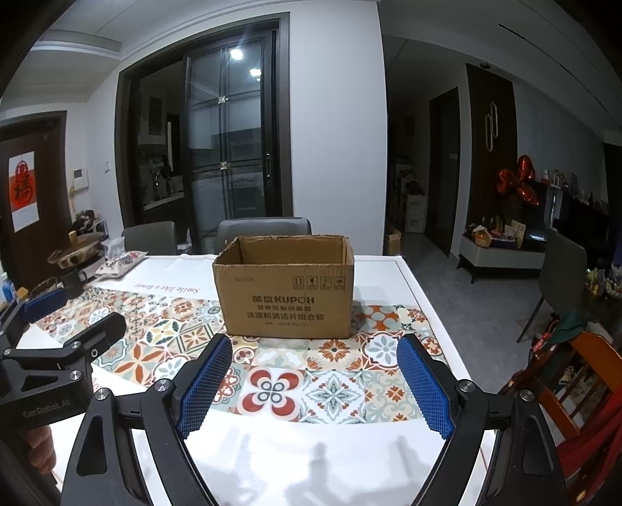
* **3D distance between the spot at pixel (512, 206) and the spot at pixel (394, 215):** 1.91 m.
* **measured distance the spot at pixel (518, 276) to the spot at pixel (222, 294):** 2.99 m.
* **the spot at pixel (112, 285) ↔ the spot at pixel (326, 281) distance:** 0.78 m.
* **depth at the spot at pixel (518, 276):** 2.03 m.
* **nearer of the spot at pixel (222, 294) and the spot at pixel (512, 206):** The spot at pixel (222, 294).
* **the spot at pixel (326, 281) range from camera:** 0.37 m.
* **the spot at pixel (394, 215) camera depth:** 3.57 m.
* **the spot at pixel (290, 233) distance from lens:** 0.85 m.
